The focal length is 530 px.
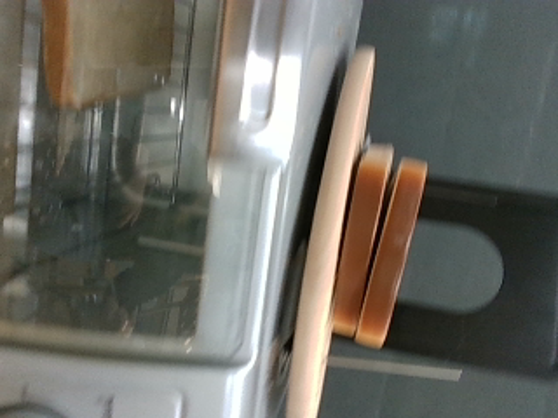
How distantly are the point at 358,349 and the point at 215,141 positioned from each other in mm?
421

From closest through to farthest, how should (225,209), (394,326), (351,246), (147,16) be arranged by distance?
(225,209), (351,246), (147,16), (394,326)

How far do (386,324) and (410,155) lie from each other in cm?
28.9

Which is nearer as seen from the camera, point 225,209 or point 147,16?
point 225,209

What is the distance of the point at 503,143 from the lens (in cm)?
47.1

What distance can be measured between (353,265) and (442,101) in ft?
0.98

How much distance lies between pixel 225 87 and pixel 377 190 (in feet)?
0.37

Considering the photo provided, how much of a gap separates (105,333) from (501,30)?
41.9 cm

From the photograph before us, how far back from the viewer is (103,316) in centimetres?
19.6

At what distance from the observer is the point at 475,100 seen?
0.47 m

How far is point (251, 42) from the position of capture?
123 mm

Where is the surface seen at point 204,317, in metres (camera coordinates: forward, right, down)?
(0.192, -0.030, 0.040)

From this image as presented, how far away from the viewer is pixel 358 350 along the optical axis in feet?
1.69

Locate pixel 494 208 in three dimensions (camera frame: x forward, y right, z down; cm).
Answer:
(33.2, 12.8, 0.1)

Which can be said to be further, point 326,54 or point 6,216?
point 6,216

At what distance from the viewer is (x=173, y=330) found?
19.4 cm

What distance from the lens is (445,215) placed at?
336 millimetres

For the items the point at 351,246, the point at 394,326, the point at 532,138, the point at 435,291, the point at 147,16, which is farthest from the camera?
the point at 435,291

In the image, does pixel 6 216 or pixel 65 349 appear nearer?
pixel 65 349

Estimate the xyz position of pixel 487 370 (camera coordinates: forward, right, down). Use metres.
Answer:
(0.307, 0.114, 0.094)

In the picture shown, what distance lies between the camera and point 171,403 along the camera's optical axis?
192 mm

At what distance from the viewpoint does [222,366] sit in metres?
0.19

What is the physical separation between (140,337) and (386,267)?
0.334 feet
